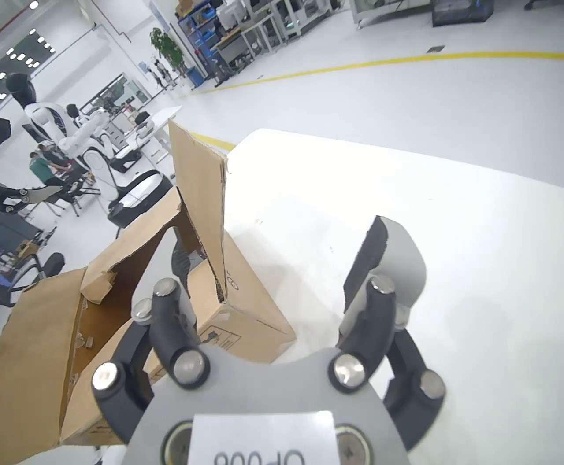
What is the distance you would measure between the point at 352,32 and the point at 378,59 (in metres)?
1.216

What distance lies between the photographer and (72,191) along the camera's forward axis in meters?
3.929

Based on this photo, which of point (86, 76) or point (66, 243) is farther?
point (86, 76)

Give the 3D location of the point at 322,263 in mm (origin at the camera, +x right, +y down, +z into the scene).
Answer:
(77, 59, 336)

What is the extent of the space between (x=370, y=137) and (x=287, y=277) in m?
1.366

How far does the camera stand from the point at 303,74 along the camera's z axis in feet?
8.431

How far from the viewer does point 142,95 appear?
5.609 meters

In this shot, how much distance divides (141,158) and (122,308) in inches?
184.45

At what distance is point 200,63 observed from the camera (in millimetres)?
5051

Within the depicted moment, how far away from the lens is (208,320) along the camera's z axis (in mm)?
190

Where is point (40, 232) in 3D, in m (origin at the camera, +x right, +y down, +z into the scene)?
(-4.529, 0.111, 3.873)

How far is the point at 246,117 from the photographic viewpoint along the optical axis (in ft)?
8.789

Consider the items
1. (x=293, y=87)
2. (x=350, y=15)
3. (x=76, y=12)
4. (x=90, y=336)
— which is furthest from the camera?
(x=76, y=12)

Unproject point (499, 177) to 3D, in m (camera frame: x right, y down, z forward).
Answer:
(0.315, -0.069, 0.269)

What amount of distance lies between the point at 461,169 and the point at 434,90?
152.2 cm

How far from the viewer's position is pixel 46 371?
0.223 meters

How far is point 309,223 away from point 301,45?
4.273 metres

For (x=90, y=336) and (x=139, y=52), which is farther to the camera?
(x=139, y=52)

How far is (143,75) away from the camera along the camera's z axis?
5.580 meters

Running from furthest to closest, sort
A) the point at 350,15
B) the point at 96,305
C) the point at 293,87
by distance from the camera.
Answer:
the point at 350,15
the point at 293,87
the point at 96,305

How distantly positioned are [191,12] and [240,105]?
3533 mm

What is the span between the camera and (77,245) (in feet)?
9.400
